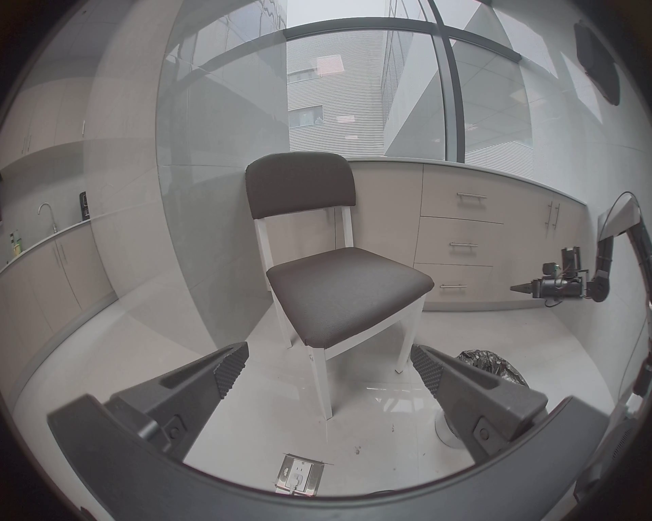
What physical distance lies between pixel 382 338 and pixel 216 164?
1044 mm

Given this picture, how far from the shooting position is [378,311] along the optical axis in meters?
0.327

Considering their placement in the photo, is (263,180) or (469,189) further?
(469,189)

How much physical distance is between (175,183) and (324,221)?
597 mm

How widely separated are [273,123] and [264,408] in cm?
144.2

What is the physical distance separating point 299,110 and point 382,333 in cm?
165.3

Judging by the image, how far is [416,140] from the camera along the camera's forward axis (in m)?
1.016

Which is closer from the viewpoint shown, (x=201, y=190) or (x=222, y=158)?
(x=201, y=190)

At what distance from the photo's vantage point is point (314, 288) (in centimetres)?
41.1

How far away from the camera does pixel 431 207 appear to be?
0.663 m

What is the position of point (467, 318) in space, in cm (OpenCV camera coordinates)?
(82.0, 33.5, 82.4)

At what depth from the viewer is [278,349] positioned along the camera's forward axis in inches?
29.65

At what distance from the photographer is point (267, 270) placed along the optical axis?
56.8cm

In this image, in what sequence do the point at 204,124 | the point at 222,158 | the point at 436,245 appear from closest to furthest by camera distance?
the point at 204,124, the point at 222,158, the point at 436,245

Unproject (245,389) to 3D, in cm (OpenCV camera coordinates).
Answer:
(-31.7, 50.3, 55.2)

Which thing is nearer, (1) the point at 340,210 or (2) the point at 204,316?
(2) the point at 204,316

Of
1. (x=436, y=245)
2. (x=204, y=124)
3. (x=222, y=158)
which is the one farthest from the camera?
(x=436, y=245)

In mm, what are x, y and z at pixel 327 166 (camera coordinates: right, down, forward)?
(4, -326, 559)

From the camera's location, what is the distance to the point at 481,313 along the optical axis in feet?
2.747

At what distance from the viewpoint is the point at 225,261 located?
66.7 centimetres

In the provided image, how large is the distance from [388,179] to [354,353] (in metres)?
0.761

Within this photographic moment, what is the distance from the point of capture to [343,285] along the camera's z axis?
0.418 metres

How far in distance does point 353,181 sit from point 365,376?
758mm
